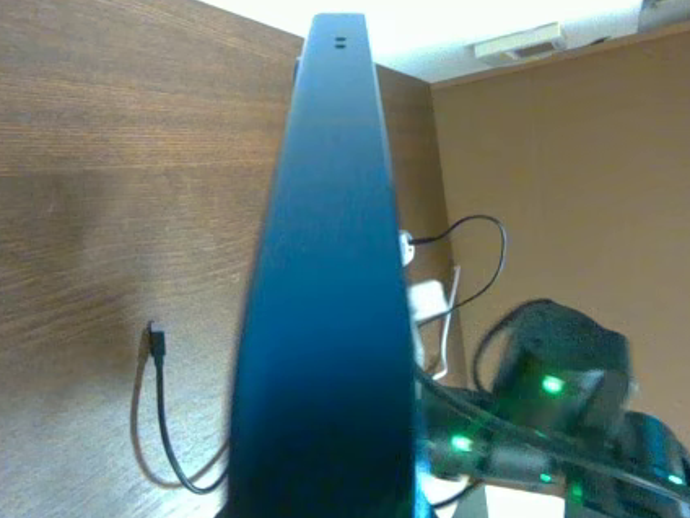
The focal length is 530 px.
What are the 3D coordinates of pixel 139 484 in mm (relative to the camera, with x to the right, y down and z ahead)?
(-146, 160, 376)

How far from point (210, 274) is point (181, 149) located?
0.108 m

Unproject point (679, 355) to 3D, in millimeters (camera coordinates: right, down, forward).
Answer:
(572, 165, 900)

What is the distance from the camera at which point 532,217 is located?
0.988 metres

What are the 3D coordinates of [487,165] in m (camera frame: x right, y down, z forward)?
(0.275, -0.181, 1.018)

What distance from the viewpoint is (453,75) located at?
39.72 inches

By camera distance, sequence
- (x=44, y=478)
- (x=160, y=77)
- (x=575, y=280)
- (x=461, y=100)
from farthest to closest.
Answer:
(x=461, y=100) > (x=575, y=280) > (x=160, y=77) > (x=44, y=478)

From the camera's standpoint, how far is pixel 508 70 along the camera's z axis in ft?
3.200

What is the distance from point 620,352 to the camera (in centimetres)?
29.5

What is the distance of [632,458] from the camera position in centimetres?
31.8

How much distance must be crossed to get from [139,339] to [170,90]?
7.97 inches

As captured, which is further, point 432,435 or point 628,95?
point 628,95

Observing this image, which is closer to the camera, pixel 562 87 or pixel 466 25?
pixel 466 25

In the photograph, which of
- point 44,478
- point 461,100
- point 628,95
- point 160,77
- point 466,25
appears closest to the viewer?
point 44,478

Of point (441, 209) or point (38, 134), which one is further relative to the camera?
point (441, 209)

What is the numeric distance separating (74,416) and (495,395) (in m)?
0.266

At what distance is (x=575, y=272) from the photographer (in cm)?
96.3

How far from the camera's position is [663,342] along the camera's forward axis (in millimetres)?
908

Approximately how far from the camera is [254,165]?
523mm

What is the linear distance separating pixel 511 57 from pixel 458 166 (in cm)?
22.8

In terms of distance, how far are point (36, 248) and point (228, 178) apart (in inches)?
7.69

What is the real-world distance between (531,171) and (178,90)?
726 mm

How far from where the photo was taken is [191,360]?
1.407 ft
